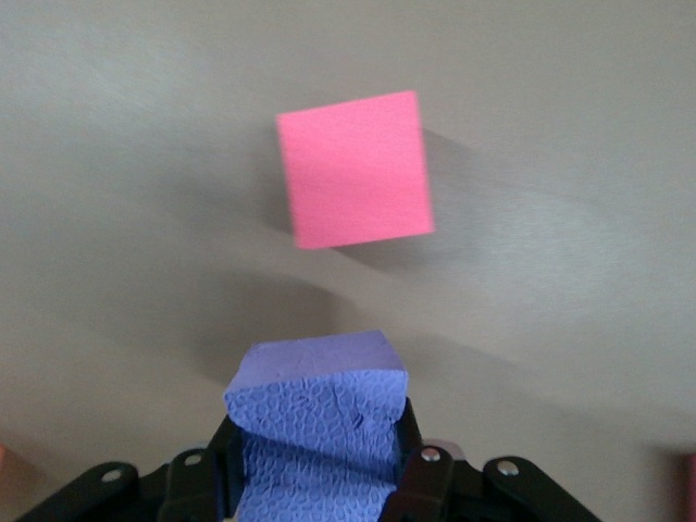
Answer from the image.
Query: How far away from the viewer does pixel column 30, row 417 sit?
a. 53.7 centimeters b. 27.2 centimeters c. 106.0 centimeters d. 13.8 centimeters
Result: b. 27.2 centimeters
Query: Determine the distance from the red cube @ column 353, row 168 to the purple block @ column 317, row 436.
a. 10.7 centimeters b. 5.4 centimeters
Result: a. 10.7 centimeters
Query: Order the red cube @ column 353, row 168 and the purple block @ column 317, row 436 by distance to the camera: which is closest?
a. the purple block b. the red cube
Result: a. the purple block
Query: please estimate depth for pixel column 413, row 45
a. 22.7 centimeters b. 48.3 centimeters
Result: a. 22.7 centimeters
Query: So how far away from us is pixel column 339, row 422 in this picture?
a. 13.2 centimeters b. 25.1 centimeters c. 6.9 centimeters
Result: a. 13.2 centimeters
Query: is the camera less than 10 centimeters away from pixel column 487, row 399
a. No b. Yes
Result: a. No
